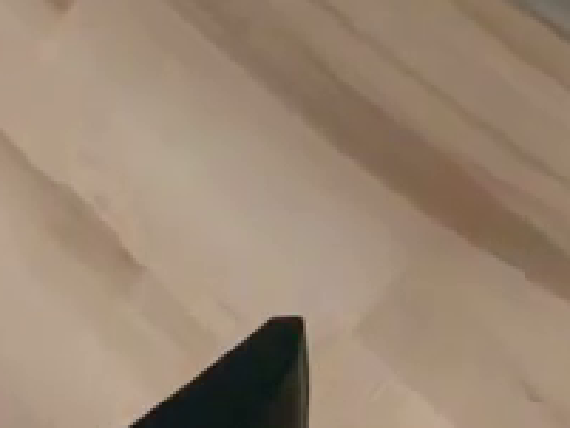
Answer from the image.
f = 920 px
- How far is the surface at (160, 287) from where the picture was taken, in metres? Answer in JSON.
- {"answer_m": 0.477}
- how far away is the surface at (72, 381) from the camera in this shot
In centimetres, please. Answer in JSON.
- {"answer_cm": 48.6}
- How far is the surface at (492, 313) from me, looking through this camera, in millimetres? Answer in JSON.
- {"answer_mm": 412}
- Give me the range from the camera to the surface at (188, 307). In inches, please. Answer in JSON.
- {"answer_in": 18.5}
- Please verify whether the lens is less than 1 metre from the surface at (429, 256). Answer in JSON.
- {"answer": true}
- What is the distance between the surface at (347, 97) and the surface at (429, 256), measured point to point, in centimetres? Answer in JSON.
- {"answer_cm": 9.0}
